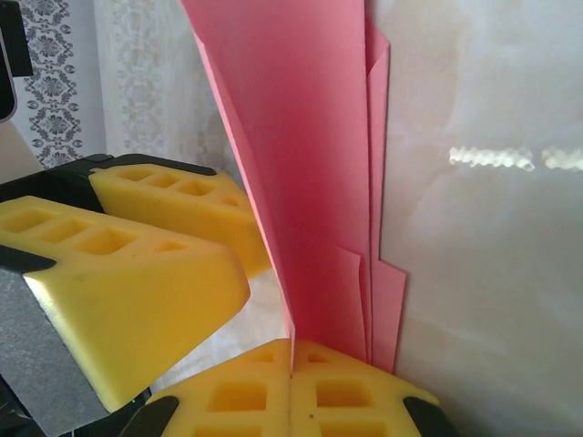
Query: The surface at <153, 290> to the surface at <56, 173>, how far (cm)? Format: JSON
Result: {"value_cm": 6.3}
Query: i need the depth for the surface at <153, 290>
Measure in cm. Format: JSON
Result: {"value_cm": 7.1}
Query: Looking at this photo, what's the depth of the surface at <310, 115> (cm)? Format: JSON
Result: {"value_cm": 8.0}
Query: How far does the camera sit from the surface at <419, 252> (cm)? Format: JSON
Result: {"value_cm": 6.7}
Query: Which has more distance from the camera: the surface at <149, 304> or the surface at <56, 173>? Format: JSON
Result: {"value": "surface at <56, 173>"}
